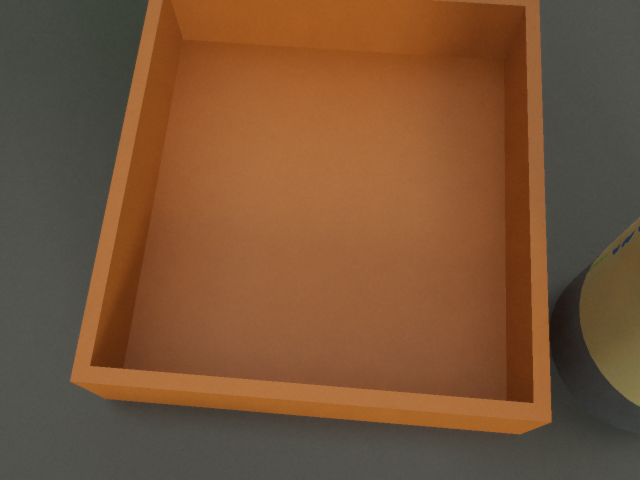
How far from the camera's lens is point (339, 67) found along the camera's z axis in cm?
35.7

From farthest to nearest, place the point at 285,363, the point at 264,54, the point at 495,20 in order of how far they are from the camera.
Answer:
the point at 264,54 > the point at 495,20 > the point at 285,363

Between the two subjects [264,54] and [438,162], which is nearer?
[438,162]

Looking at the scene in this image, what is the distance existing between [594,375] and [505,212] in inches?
3.44

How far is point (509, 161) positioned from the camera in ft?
1.074

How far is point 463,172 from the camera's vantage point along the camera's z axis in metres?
0.336

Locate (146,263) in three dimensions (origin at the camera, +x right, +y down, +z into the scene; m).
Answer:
(-0.078, 0.011, 0.321)

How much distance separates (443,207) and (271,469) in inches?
5.46

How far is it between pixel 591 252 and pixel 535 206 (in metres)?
0.058

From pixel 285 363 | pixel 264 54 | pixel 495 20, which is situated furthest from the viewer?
pixel 264 54

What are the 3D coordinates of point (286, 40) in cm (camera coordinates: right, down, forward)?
(-1.7, -10.0, 35.7)

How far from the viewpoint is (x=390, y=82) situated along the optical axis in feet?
1.160

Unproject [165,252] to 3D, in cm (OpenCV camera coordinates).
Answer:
(-7.0, 0.6, 32.3)

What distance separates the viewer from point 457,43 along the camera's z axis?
13.70 inches

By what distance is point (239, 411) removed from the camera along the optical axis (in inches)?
11.84

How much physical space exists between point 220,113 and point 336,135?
0.058 m

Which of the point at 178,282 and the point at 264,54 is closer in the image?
the point at 178,282

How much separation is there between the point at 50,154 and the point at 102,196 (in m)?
0.036

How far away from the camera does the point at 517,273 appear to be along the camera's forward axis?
29.6cm

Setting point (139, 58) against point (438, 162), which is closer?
point (139, 58)

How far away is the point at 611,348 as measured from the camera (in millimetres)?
249

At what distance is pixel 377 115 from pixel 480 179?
59 mm

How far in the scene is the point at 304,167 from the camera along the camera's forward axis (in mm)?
338
